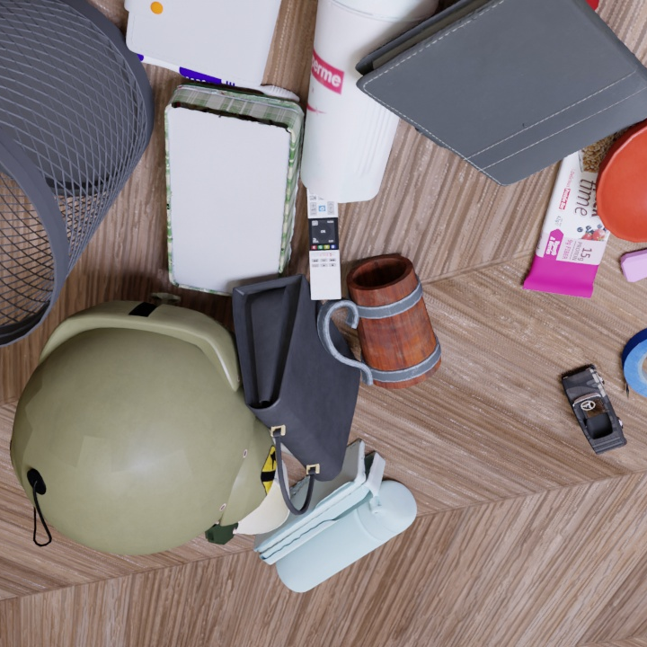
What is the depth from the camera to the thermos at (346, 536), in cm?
103.2
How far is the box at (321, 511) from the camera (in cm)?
99.4
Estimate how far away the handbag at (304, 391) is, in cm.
78.6
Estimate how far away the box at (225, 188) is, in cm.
75.4
